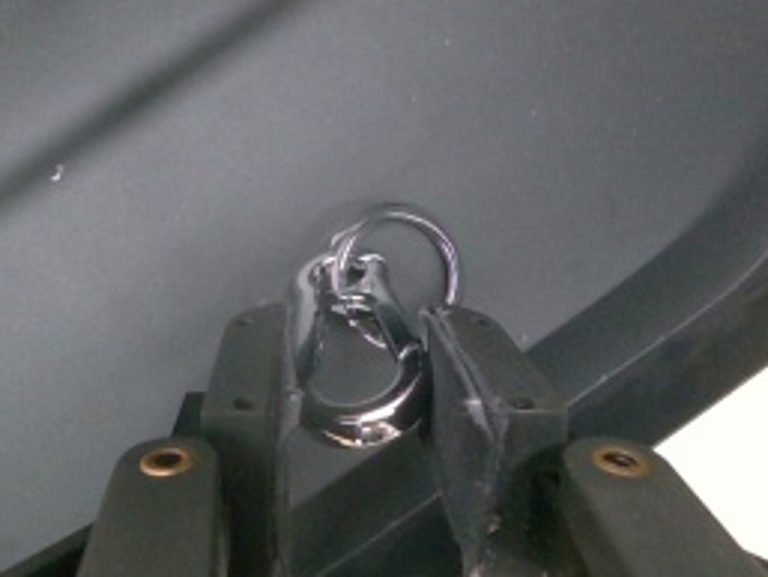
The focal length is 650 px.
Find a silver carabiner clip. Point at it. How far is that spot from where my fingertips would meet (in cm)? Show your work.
Where the fingertips would meet: at (351, 360), depth ~ 11.4 cm
Silver carabiner clip: at (342, 291), depth ~ 11.3 cm
Forward = object depth - fingertip depth = 11.3 - 11.4 = -0.1 cm
Right of the fingertips ~ -0.2 cm
Down from the fingertips ~ -1.2 cm
Distance = sqrt(forward**2 + right**2 + down**2) = sqrt((-0.1)**2 + (-0.2)**2 + (-1.2)**2) = 1.2 cm
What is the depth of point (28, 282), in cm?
13.0
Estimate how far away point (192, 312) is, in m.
0.134
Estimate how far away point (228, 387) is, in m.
0.082
